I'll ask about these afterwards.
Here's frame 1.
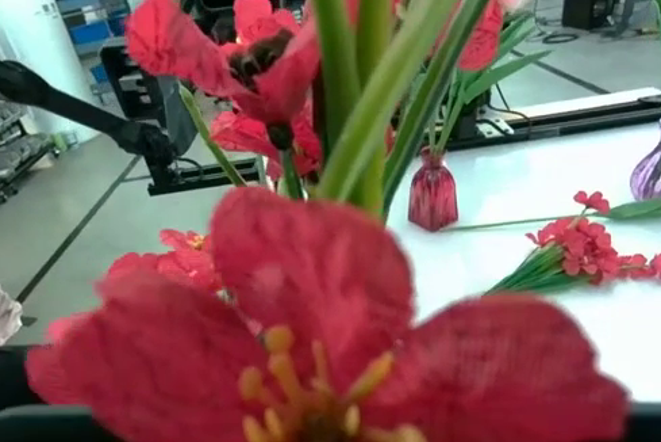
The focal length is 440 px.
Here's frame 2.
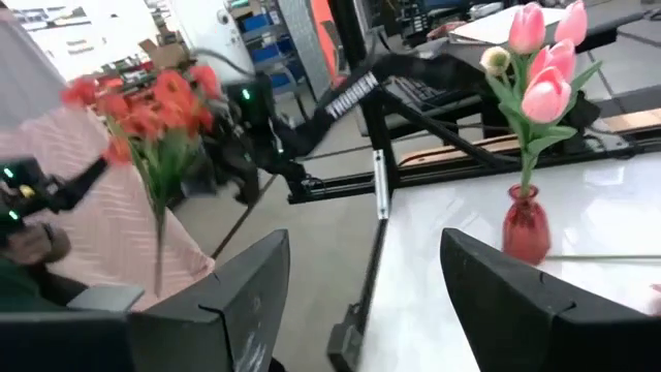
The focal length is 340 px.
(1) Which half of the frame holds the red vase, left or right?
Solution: Right.
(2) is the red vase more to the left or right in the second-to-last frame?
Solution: Right.
